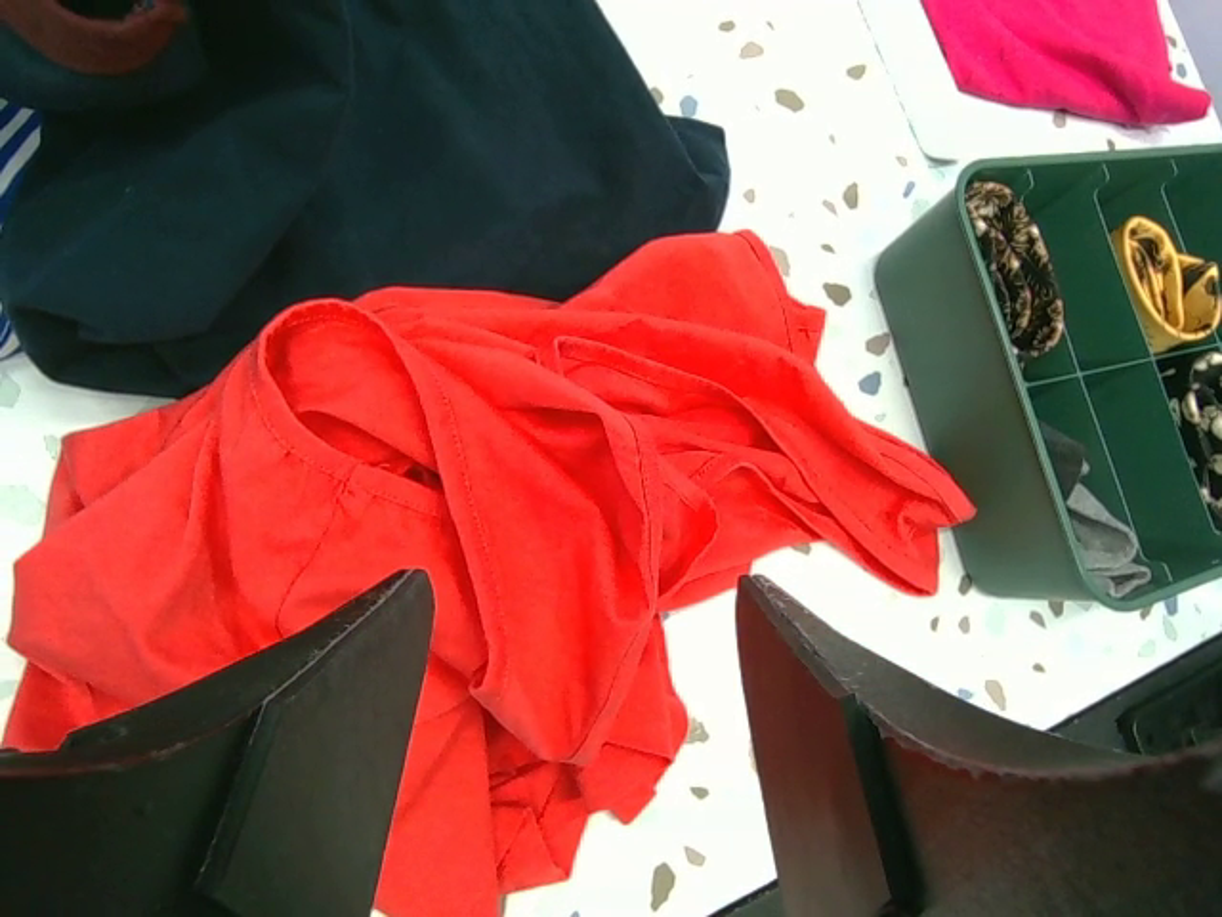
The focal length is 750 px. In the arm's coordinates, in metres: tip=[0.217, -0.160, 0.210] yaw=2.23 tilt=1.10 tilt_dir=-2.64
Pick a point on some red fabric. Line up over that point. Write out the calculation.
Red fabric: pixel (583, 463)
Where the gripper would land: (494, 610)
Offset right in the picture ≈ 0.030 m
Offset up in the picture ≈ 0.054 m
Picture right, in the arm's axes = (cos(yaw), sin(yaw)) = (cos(2.23), sin(2.23)) = (-0.612, 0.790)
Picture up, in the arm's axes = (-sin(yaw), cos(yaw)) = (-0.790, -0.612)
Move = offset right × picture right + offset up × picture up = 0.030 × (-0.612, 0.790) + 0.054 × (-0.790, -0.612) = (-0.061, -0.009) m
Goal = tip + move = (0.217, -0.160) + (-0.061, -0.009) = (0.156, -0.169) m
Length of the move = √((-0.061)² + (-0.009)²) = 0.062 m
Lined up to begin with (within 0.02 m)? 0.062 ≥ 0.02, so no
